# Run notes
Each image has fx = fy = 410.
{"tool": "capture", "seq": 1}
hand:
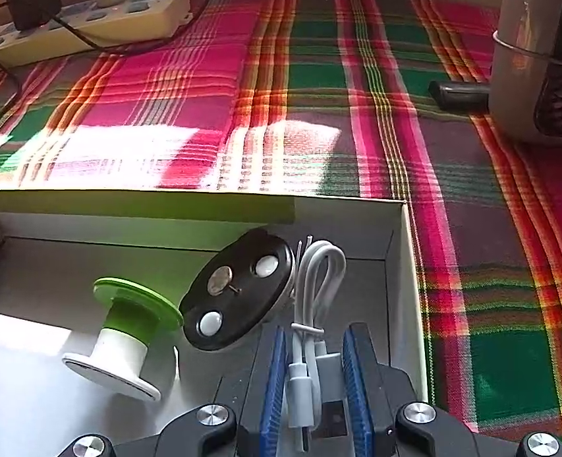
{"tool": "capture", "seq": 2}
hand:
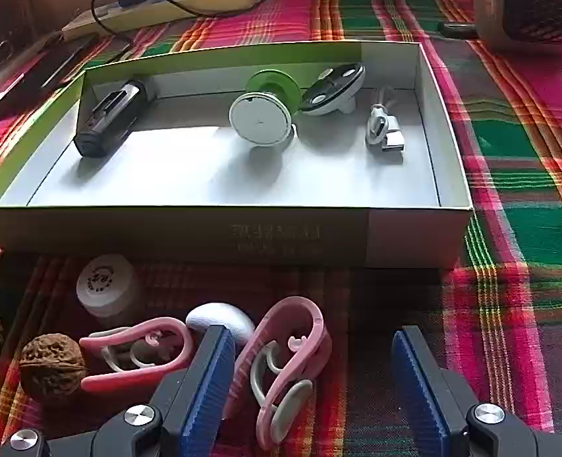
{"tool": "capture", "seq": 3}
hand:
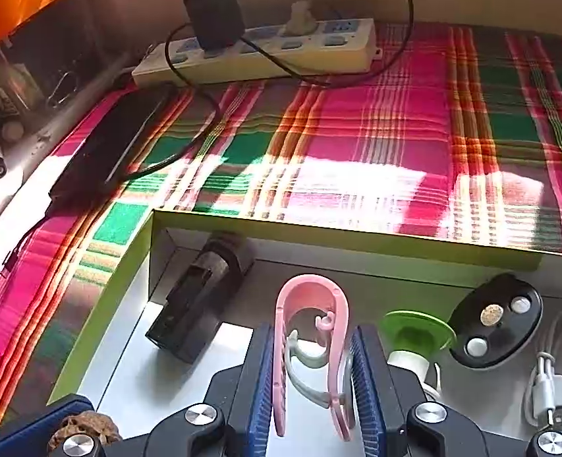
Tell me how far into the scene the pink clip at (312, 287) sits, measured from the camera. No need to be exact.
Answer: about 5 in
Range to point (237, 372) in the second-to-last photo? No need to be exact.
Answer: about 5 in
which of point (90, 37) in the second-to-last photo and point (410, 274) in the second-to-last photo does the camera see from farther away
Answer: point (90, 37) in the second-to-last photo
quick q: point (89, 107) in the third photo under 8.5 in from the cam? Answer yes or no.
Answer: no
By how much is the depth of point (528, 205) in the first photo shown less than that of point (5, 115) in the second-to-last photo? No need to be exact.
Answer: 6 in
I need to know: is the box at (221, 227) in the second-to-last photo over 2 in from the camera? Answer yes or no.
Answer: yes
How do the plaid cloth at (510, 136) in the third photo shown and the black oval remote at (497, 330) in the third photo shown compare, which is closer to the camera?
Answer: the black oval remote
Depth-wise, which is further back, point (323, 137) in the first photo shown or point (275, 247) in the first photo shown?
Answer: point (323, 137) in the first photo shown
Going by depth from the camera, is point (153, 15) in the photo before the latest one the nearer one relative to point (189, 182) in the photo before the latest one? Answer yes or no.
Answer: no
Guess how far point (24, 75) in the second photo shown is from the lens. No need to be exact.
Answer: about 15 in
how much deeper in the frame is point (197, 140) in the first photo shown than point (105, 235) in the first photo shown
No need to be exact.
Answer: about 2 in
